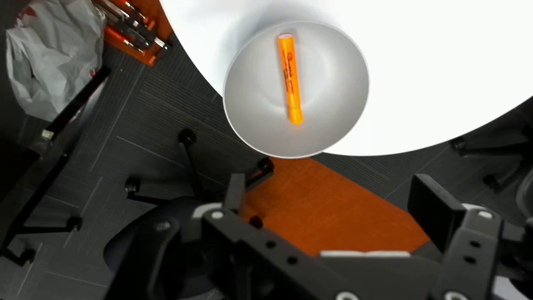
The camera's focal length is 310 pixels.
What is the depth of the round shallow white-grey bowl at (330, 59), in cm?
36.3
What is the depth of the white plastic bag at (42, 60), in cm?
84.5
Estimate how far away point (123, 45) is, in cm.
102.5
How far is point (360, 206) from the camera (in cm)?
169.4
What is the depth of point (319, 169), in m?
1.497
